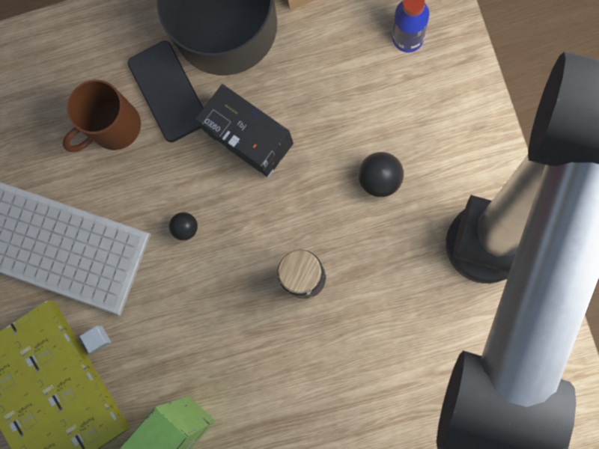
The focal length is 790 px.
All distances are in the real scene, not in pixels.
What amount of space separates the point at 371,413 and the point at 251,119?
45.7 centimetres

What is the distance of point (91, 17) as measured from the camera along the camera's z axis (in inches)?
49.28

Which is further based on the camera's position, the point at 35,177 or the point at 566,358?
the point at 35,177

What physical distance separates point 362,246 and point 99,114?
45.6 cm

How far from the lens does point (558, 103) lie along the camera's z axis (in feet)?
1.901

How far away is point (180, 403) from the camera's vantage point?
1.074 meters

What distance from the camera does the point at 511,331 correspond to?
0.645m

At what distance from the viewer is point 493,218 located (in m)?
0.913

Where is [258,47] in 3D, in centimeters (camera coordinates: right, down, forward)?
(-6.1, -26.4, 116.9)

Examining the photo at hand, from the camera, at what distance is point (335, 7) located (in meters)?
1.224

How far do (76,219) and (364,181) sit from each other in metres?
0.438

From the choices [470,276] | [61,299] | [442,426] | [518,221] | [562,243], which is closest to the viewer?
[562,243]

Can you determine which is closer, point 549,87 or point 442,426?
point 549,87

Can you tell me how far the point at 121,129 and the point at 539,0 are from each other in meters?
1.275

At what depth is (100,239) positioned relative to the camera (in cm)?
118.4

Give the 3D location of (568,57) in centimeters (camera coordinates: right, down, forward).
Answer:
(20.4, -12.7, 59.6)

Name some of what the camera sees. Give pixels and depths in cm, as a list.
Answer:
- cube [95,339]: 114.7 cm
- mug [99,114]: 122.3 cm

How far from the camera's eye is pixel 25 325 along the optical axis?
1.157m
